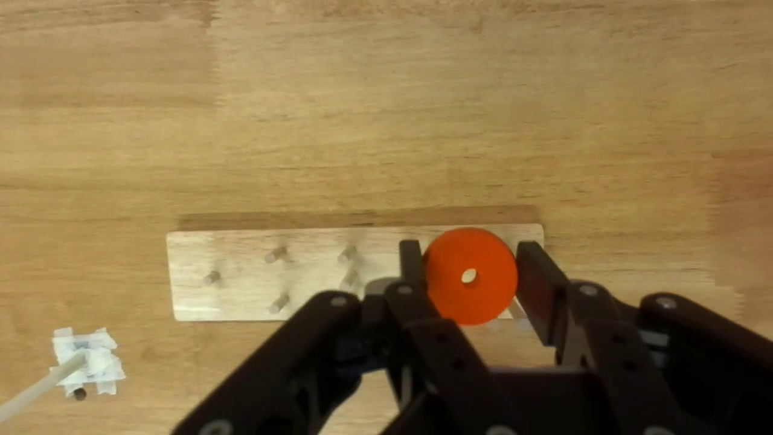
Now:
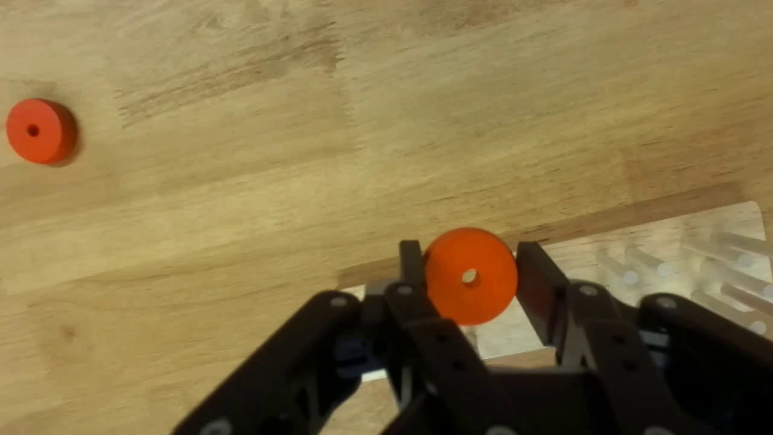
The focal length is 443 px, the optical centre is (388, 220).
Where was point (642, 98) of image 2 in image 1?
[472, 116]
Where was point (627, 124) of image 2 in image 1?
[456, 135]
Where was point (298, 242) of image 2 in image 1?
[147, 180]
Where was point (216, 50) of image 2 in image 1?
out of view
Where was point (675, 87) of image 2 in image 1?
[501, 113]
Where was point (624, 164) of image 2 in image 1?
[448, 171]
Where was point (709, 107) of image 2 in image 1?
[525, 136]
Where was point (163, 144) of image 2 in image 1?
[33, 59]
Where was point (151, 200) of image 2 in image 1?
[12, 111]
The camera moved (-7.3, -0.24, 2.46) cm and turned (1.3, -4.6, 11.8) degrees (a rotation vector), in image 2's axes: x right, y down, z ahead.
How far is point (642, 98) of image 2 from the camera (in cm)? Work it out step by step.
Same point in image 1: (472, 116)
Lens distortion: small
With the camera's turn undone = (472, 116) rotated by (-1.3, 4.6, -11.8) degrees = (486, 106)
Parallax in x = 486 - 642 = -156 px
Pixels from centre = 486 - 388 = 98 px
Depth = (focal length * move right - pixels from centre * move ahead) / parallax = (443 * (-7.3) - 98 * 2.46) / (-156) = (-3233.9 - 241.08) / (-156) = -3474.98 / (-156) = 22.3 cm
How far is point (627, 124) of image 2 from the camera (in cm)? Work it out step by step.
Same point in image 1: (456, 135)
Lens distortion: small
With the camera's turn undone = (456, 135) rotated by (-1.3, 4.6, -11.8) degrees = (474, 128)
Parallax in x = 474 - 627 = -153 px
Pixels from centre = 474 - 388 = 86 px
Depth = (focal length * move right - pixels from centre * move ahead) / parallax = (443 * (-7.3) - 86 * 2.46) / (-153) = (-3233.9 - 211.56) / (-153) = -3445.46 / (-153) = 22.5 cm
